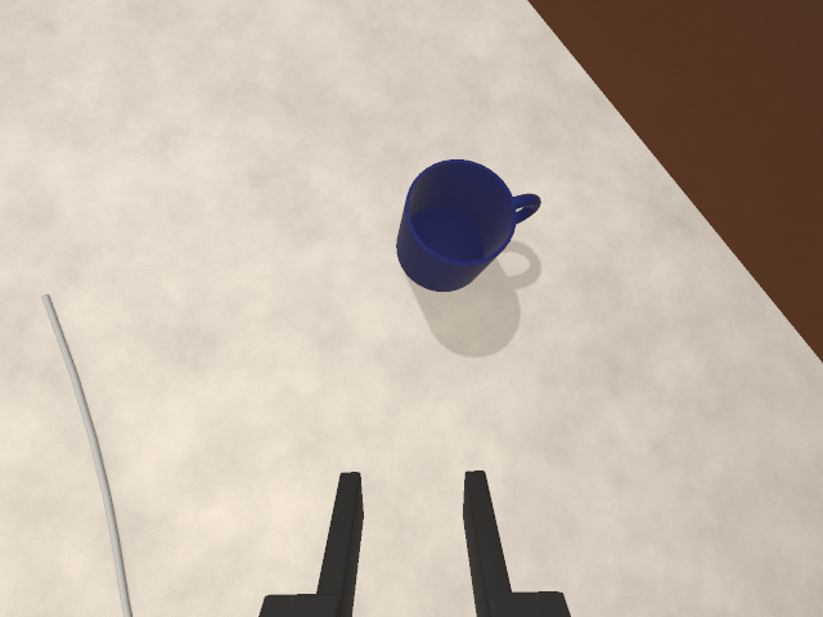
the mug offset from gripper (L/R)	4cm to the right
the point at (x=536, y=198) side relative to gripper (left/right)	Right
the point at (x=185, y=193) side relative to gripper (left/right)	Left
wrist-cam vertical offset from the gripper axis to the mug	3cm up
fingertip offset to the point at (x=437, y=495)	2cm to the right, 16cm down, 14cm forward
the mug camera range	38cm
